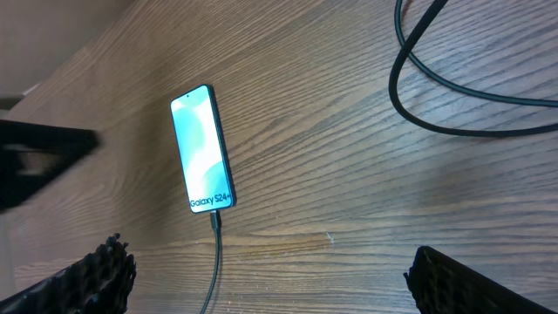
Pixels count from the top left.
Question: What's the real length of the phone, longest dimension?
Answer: 6.2 inches

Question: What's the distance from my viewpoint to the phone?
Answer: 14.3 inches

